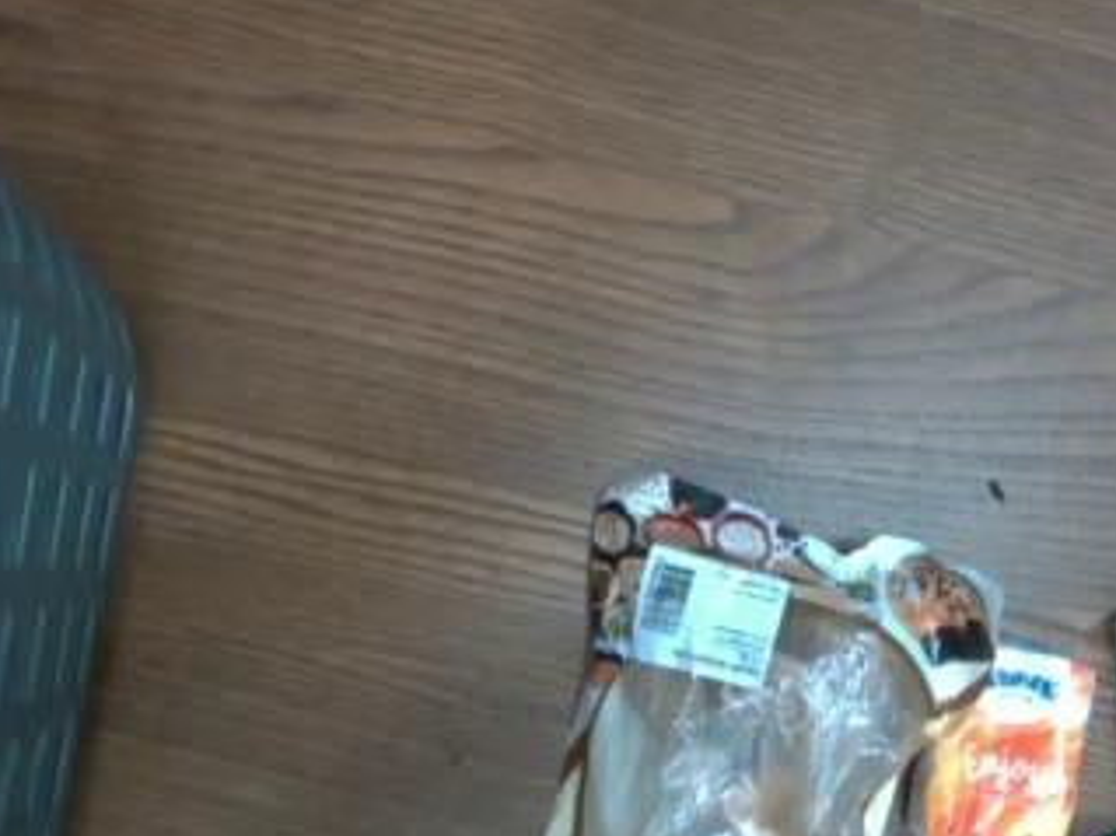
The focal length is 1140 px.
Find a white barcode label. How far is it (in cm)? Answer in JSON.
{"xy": [708, 617], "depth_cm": 37.7}
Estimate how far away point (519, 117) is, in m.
0.403
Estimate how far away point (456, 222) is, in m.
0.401
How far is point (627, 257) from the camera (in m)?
0.406
